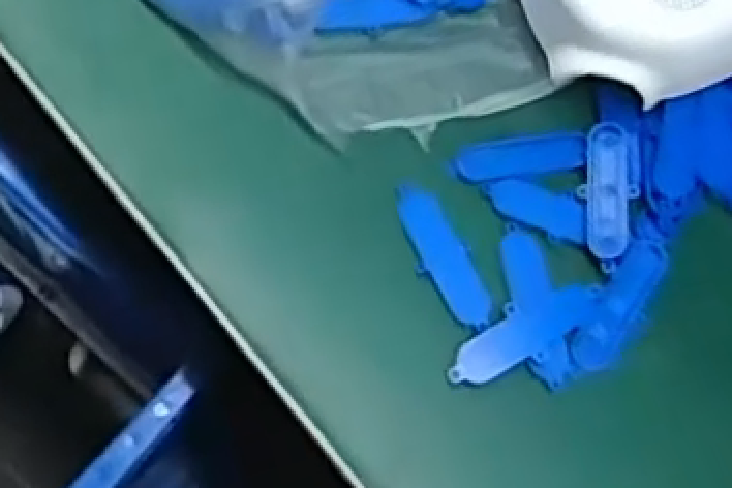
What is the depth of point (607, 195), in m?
0.424
